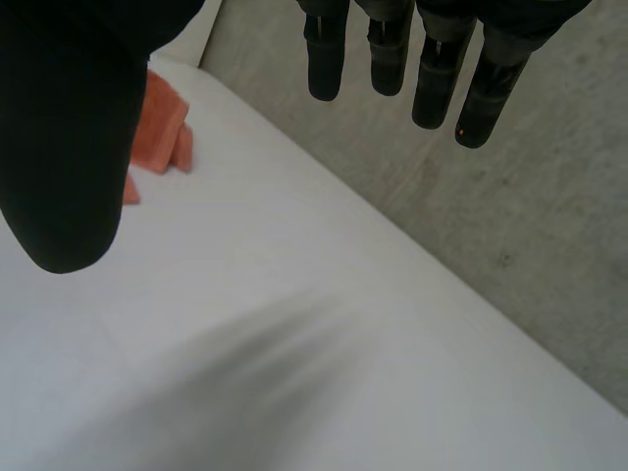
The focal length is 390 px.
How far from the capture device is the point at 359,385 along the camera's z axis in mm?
339

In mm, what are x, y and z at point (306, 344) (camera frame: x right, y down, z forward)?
(-3, 100, 343)

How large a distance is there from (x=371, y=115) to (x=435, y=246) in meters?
0.263

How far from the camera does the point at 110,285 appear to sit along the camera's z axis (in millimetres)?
288

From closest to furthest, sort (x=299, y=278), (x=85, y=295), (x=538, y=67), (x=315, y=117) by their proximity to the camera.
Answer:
(x=85, y=295) → (x=299, y=278) → (x=538, y=67) → (x=315, y=117)

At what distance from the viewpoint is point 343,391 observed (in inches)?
12.77

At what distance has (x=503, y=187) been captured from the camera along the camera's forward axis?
600 mm

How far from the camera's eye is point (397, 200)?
0.699m

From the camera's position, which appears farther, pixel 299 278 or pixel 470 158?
pixel 470 158

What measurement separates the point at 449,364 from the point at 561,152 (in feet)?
1.158

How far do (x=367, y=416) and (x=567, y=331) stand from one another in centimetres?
42.9

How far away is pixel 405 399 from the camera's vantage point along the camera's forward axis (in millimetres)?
357

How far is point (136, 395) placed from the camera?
0.773 ft

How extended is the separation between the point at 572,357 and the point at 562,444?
7.57 inches

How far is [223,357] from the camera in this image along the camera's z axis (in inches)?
11.32

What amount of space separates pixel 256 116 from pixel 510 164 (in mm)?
498

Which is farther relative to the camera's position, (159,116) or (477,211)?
(477,211)

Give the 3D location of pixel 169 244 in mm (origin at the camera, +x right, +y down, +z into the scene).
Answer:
(-130, 12, 356)

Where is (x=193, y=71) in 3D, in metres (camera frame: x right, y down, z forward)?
(-0.260, -0.359, 0.856)

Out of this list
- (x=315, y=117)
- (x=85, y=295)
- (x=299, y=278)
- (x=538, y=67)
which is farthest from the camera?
(x=315, y=117)

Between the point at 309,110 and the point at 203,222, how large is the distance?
44.9 centimetres

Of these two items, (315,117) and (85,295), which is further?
(315,117)

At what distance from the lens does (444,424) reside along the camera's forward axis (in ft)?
1.183
